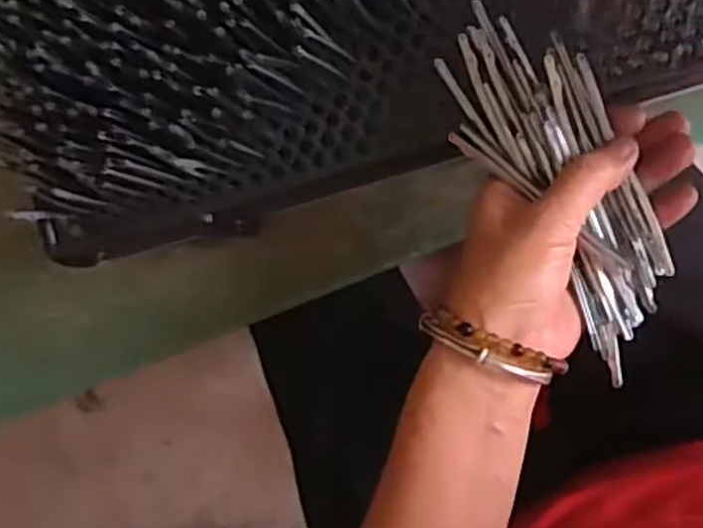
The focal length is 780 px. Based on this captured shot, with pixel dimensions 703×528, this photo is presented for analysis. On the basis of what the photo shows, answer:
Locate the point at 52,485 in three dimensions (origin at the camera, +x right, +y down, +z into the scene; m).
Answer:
(-0.439, 0.328, 1.244)

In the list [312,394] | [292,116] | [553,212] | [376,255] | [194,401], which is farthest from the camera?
[194,401]

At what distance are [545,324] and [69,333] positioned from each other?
347 mm

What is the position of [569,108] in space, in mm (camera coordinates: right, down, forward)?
(100, -71, 346)

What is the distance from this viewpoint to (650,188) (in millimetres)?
349

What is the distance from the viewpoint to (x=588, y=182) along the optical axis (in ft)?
1.07

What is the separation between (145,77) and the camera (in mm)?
381

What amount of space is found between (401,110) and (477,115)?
4.5 cm

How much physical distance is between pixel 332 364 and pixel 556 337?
0.26m

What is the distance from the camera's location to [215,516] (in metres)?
1.21

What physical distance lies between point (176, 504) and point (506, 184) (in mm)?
987

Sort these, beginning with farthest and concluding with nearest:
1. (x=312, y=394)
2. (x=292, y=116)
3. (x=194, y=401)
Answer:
(x=194, y=401)
(x=312, y=394)
(x=292, y=116)

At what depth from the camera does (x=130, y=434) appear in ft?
4.02

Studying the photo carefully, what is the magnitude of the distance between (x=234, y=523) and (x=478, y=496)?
0.99m

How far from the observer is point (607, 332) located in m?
0.35

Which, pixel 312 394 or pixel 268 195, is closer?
pixel 268 195

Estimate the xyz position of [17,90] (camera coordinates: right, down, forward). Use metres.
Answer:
(-0.160, -0.084, 0.401)

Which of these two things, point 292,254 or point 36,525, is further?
point 36,525

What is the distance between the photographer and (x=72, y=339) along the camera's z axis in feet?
1.81

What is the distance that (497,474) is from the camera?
0.34 metres

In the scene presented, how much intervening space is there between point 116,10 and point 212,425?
0.90 metres

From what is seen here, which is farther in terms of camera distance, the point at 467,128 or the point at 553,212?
the point at 467,128

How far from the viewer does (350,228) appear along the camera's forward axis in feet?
1.62
